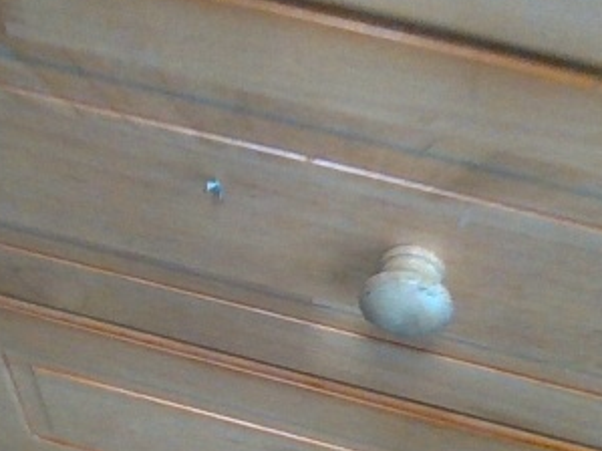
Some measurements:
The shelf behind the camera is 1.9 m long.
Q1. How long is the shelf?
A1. The shelf is 1.9 m long.

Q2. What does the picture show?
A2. It shows a tilted close view of wooden furniture with a round knob on its front.

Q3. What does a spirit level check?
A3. Whether a surface is level

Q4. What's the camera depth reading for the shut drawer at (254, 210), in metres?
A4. 0.224 metres.

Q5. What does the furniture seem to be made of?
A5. Wood

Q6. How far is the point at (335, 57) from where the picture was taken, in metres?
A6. 0.183 metres.

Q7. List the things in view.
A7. A round knob, wooden furniture panels with grooved edges, and a tiny shiny bluish spot.

